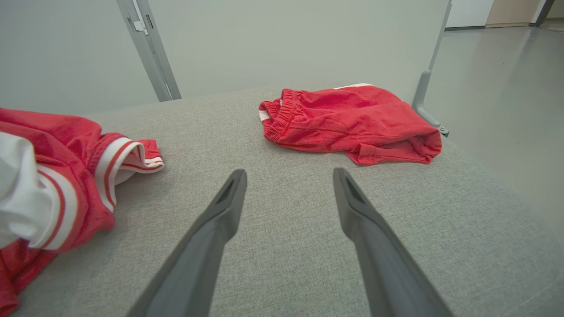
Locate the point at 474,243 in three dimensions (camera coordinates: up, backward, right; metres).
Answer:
(-0.075, -0.180, 0.167)

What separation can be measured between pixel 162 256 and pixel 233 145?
146 mm

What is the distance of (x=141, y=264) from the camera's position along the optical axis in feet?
0.56

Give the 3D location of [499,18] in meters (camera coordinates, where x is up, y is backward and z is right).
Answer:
(2.079, -3.033, 3.276)

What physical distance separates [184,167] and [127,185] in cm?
6.1

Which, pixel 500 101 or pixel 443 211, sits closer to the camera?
pixel 443 211

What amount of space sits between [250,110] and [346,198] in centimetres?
29.7

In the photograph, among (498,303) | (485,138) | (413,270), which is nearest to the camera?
(413,270)

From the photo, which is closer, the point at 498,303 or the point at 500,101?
the point at 498,303

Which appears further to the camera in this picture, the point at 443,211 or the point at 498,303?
the point at 443,211

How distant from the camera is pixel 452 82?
81.87 inches

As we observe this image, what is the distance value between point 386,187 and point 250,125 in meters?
0.20

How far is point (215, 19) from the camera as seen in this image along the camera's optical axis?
593 mm

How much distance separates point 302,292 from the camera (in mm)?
157

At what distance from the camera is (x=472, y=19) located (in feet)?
9.91

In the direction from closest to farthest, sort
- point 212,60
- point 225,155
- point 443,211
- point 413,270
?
point 413,270 < point 443,211 < point 225,155 < point 212,60

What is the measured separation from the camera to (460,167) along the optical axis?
0.25 metres

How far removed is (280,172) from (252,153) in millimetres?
48

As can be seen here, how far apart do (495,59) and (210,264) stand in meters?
3.68

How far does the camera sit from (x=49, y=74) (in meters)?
0.56

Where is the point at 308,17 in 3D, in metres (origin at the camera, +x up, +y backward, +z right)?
(0.422, -0.650, 0.082)

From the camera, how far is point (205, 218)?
8.0 centimetres

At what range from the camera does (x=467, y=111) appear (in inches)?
66.77
